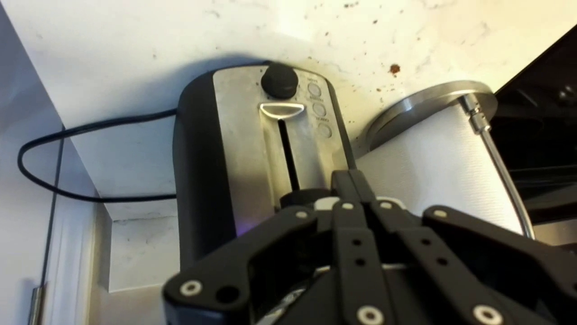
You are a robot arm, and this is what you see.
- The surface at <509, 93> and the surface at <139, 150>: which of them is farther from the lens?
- the surface at <509, 93>
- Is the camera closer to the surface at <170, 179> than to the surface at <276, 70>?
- no
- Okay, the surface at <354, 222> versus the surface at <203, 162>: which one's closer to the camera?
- the surface at <354, 222>
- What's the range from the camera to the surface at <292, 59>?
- 296 mm
